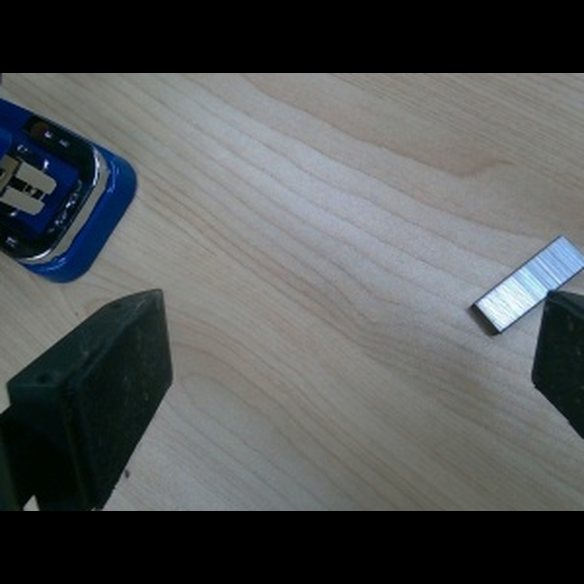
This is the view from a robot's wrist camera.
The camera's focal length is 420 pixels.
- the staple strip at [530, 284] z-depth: 13 cm.
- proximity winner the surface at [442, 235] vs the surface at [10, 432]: The surface at [10, 432].
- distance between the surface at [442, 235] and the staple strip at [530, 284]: 3 cm.
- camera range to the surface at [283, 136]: 17 cm.
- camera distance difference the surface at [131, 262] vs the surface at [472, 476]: 4 cm.
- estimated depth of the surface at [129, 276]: 17 cm.
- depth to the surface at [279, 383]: 15 cm.
